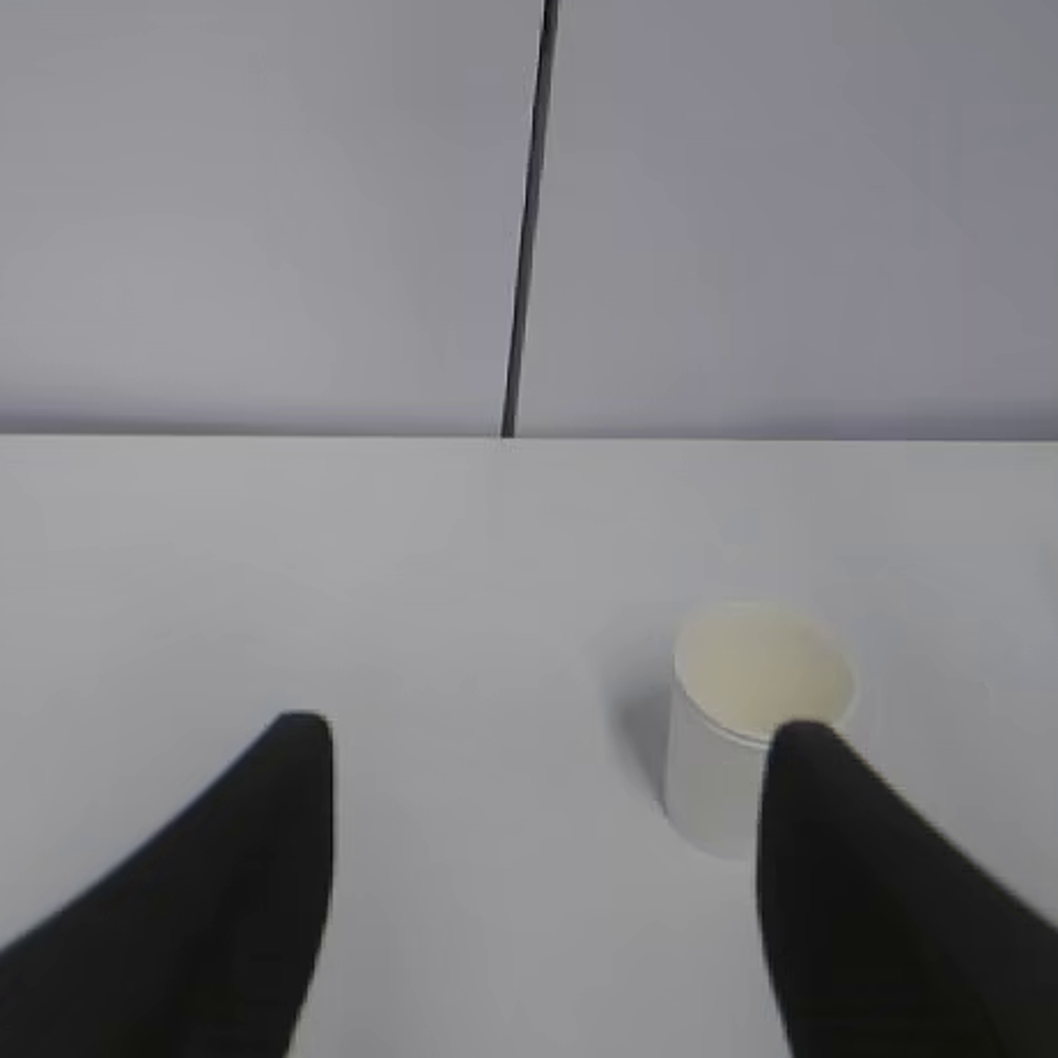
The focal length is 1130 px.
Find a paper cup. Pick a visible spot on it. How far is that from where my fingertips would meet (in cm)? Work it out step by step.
Where the fingertips would meet: pixel (561, 767), depth ≈ 12.0 cm
Paper cup: pixel (756, 666), depth ≈ 47.5 cm
Forward = object depth - fingertip depth = 47.5 - 12.0 = 35.5 cm
Right of the fingertips ≈ 8.9 cm
Down from the fingertips ≈ 5.1 cm
Straight-line distance = sqrt(forward^2 + right^2 + down^2) = sqrt(35.5^2 + 8.9^2 + 5.1^2) = 37.0 cm
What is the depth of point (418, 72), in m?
0.571
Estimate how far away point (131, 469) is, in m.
0.636
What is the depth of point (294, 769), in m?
0.102
